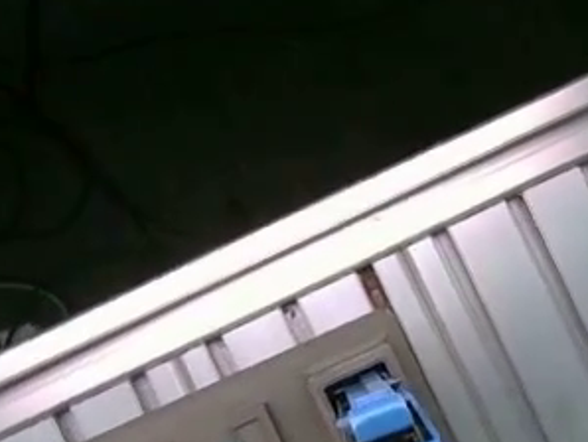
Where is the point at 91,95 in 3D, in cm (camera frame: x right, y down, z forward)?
(-31.2, -19.3, 124.7)

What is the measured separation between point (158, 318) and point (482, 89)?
95.2cm

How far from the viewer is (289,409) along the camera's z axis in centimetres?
35.9

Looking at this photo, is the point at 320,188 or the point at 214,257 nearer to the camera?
the point at 214,257

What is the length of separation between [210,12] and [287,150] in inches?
9.79

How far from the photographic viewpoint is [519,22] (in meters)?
1.23

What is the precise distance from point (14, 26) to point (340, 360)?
3.537 ft

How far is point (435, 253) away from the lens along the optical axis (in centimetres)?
37.2

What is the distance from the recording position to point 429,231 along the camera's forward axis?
374mm

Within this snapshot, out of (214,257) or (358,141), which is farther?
(358,141)

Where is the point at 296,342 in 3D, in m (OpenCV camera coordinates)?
(0.002, 0.058, 0.368)

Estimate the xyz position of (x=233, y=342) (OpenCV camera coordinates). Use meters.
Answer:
(-0.028, 0.058, 0.371)

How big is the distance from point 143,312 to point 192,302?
0.078 feet

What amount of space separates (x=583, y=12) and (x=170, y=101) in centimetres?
66.5

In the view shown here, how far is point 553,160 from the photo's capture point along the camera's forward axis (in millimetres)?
373

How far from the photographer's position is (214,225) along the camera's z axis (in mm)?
1215

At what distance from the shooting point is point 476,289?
1.211 feet

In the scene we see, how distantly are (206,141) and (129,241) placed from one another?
7.69 inches

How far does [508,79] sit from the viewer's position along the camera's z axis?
1221 millimetres

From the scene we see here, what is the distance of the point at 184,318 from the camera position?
37.5 centimetres

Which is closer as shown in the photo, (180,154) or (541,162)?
(541,162)
